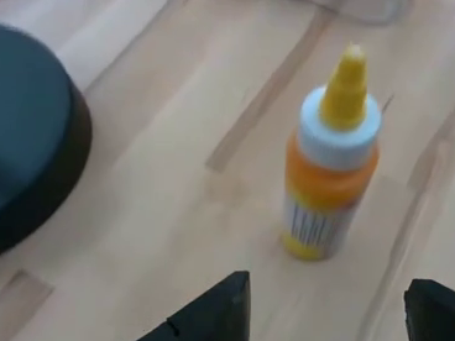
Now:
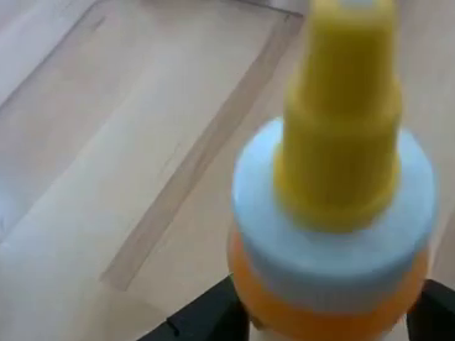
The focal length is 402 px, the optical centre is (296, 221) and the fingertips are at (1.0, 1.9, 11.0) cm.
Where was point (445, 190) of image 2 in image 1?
[423, 133]
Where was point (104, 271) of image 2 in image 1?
[206, 161]
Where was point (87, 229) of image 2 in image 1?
[190, 137]
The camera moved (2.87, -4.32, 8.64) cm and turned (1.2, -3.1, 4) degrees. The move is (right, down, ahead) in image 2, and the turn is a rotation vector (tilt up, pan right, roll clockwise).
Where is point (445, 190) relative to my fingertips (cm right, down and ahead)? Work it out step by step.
Match in image 1: (423, 133)
Lens distortion: small
With the camera's turn undone = (423, 133) rotated by (-1.2, 3.1, -4) degrees = (440, 131)
Parallax in y = 131 - 190 = -59 px
Pixels from centre = 131 - 221 = -90 px
Depth = (focal length * move down - pixels from centre * move ahead) / parallax = (402 * (-4.32) - (-90) * 8.64) / (-59) = (-1736.64 - (-777.6)) / (-59) = -959.04 / (-59) = 16.3 cm
Right of the camera = (x - centre x) * depth / focal length = (445 - 296) * 16.3 / 402 = 6.0 cm
Down from the camera = (y - centre y) * depth / focal length = (190 - 221) * 16.3 / 402 = -1.3 cm
Offset = (right, down, depth) - fingertips = (6.0, -1.3, 16.3) - (1.0, 1.9, 11.0) = (5.0, -3.2, 5.3) cm
Between the fingers? no
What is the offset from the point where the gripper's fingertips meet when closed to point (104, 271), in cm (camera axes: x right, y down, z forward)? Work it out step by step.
Match in image 1: (206, 161)
Lens distortion: small
With the camera's turn undone = (206, 161) rotated by (-1.2, 3.1, -4) degrees = (225, 176)
Parallax in x = 225 - 104 = 121 px
Pixels from centre = 225 - 296 = -71 px
Depth = (focal length * move right - pixels from centre * move ahead) / parallax = (402 * 2.87 - (-71) * 8.64) / 121 = (1153.74 - (-613.44)) / 121 = 1767.18 / 121 = 14.6 cm
Right of the camera = (x - centre x) * depth / focal length = (104 - 296) * 14.6 / 402 = -7.0 cm
Down from the camera = (y - centre y) * depth / focal length = (271 - 221) * 14.6 / 402 = 1.8 cm
Offset = (right, down, depth) - fingertips = (-7.0, 1.8, 14.6) - (1.0, 1.9, 11.0) = (-8.0, -0.1, 3.6) cm
Between the fingers? no
